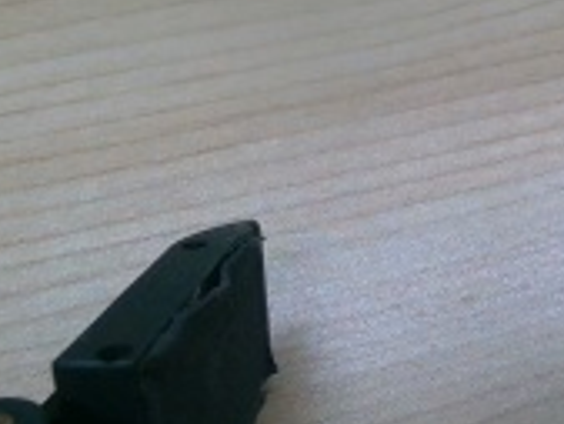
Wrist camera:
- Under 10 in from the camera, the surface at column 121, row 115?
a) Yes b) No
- a
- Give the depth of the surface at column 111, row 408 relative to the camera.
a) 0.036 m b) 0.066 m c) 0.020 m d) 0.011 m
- b
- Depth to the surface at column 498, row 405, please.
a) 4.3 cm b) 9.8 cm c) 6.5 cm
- b
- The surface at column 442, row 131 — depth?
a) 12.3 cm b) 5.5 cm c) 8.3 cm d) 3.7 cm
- a
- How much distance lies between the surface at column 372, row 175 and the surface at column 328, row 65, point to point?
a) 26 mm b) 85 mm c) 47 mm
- a
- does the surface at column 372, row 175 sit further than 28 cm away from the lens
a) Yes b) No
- b
